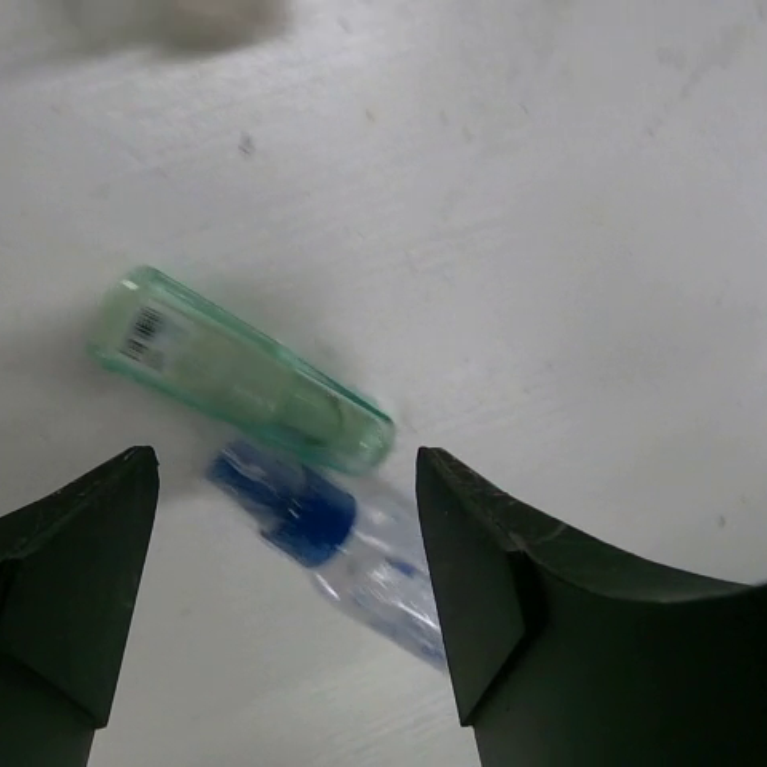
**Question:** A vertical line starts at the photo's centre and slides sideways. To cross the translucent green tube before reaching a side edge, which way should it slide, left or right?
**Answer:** left

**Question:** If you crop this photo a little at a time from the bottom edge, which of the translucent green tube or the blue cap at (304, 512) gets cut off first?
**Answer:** the blue cap

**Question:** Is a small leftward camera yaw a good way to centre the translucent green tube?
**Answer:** yes

